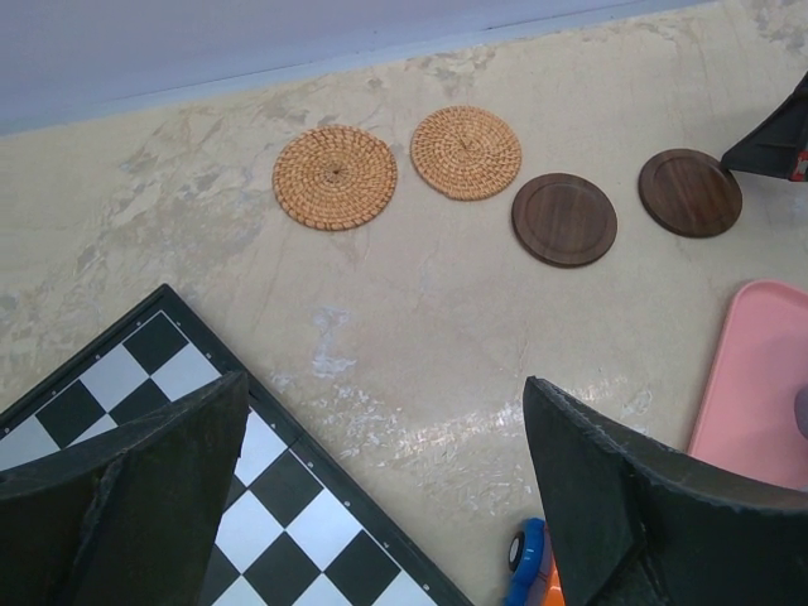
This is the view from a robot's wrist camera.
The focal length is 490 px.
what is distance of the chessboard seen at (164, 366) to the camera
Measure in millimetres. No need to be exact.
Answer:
Relative to the camera, the chessboard seen at (164, 366) sits at a depth of 348 millimeters.
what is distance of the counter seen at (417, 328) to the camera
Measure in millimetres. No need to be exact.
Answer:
Relative to the camera, the counter seen at (417, 328) sits at a depth of 385 millimeters.
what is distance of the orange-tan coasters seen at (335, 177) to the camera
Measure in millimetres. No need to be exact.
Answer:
Relative to the camera, the orange-tan coasters seen at (335, 177) sit at a depth of 427 millimeters.
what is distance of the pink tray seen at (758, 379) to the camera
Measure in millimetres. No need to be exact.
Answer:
Relative to the camera, the pink tray seen at (758, 379) sits at a depth of 374 millimeters.
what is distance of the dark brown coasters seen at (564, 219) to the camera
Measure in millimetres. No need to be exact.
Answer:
Relative to the camera, the dark brown coasters seen at (564, 219) sit at a depth of 416 millimeters.
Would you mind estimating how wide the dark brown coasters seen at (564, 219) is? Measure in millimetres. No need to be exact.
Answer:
Edge to edge, the dark brown coasters seen at (564, 219) span 90 millimeters.
